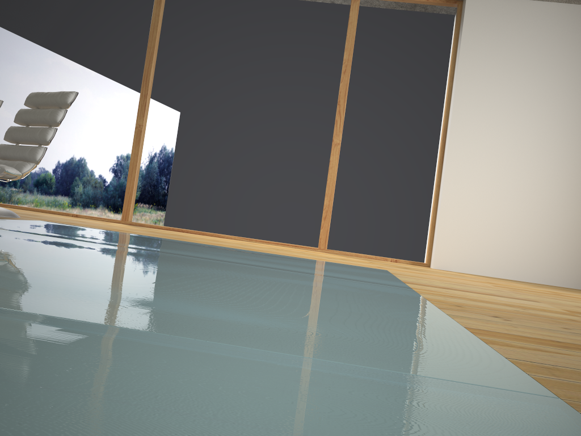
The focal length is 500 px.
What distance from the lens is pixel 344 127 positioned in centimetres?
465

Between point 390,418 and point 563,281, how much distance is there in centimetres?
430

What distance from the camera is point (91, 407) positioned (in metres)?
0.51

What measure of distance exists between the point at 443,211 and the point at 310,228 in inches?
46.8

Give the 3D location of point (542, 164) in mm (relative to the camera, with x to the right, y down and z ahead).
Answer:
(2173, -332, 4333)

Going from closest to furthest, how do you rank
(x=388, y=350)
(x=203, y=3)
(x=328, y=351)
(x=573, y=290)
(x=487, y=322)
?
(x=328, y=351), (x=388, y=350), (x=487, y=322), (x=573, y=290), (x=203, y=3)

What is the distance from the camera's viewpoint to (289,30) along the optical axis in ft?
15.6

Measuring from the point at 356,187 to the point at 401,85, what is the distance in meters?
1.03

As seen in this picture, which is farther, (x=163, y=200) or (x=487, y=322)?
(x=163, y=200)

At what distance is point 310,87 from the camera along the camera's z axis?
185 inches

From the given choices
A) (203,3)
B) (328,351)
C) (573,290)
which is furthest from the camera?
(203,3)

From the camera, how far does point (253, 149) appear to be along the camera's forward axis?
4711 mm

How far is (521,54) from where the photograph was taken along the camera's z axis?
4.40 metres

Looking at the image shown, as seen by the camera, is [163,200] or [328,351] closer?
[328,351]

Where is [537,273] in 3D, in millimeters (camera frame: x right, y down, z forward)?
(2101, 600, 4287)

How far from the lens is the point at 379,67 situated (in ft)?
15.3

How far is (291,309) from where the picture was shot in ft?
4.14

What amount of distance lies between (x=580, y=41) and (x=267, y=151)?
2901 mm

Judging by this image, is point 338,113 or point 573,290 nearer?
point 573,290

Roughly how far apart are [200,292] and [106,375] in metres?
0.72

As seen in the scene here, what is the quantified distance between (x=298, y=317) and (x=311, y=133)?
3631 millimetres

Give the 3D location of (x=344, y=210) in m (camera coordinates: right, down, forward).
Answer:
(0.49, 0.07, 4.61)

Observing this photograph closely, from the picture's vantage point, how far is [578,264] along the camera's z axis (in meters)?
4.26
